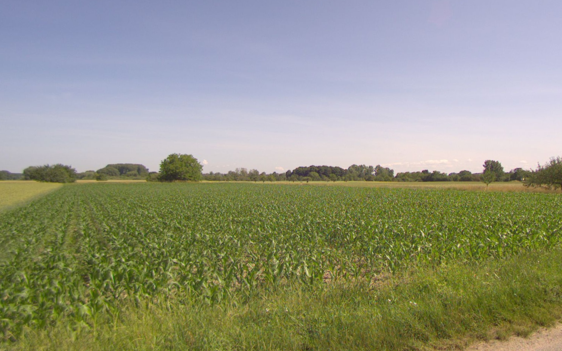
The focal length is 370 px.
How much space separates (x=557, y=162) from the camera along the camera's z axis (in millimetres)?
51041

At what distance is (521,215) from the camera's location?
52.5 feet

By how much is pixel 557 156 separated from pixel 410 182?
85.9 feet

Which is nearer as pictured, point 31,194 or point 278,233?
point 278,233

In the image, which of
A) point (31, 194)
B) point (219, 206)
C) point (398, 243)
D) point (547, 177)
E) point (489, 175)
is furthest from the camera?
point (489, 175)

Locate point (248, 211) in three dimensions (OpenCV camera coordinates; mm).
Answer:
(-1834, 1948, 21055)

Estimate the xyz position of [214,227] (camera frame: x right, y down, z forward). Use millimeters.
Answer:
(-2284, 1750, 12991)

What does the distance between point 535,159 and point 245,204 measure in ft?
162

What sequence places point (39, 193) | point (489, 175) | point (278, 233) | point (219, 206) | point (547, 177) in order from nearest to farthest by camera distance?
1. point (278, 233)
2. point (219, 206)
3. point (39, 193)
4. point (547, 177)
5. point (489, 175)

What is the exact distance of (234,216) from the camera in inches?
688

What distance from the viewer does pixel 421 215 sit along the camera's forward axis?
1775 cm

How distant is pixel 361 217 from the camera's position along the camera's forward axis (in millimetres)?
16904

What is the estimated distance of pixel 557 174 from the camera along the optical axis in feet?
169

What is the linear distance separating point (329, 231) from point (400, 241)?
3088 mm

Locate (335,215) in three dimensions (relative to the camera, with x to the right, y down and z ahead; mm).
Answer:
(2493, 1729, 16648)

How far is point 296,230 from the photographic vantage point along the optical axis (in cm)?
1223

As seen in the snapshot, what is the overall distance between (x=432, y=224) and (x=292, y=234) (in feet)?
16.2

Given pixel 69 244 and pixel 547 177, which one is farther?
pixel 547 177

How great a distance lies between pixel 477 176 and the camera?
6593cm

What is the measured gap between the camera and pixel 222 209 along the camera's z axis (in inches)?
836

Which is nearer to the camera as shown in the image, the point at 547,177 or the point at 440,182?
the point at 547,177

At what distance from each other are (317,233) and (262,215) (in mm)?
6330

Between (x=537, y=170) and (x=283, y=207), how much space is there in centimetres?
4922
